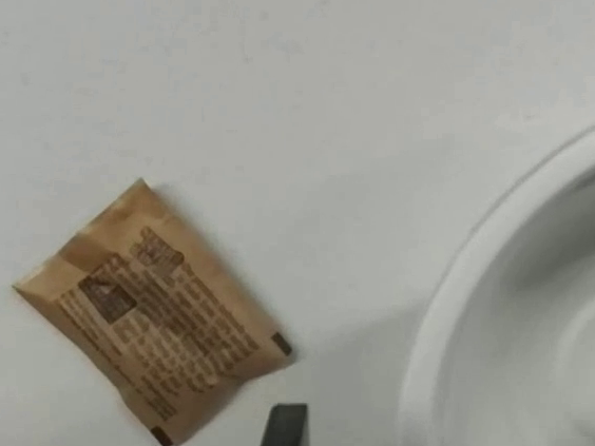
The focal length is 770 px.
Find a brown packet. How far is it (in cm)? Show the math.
Location: (156, 316)
Edges: (80, 230), (229, 401)
Size in the image = sqrt((229 - 80)^2 + (401 - 230)^2) = 227 px
Real size: about 6.1 cm
Distance = focal length * real size / size in the image = 770 * 6.1 / 227 = 20.7 cm
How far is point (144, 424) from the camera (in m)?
0.22
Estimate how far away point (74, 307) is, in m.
0.21
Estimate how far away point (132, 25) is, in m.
0.20
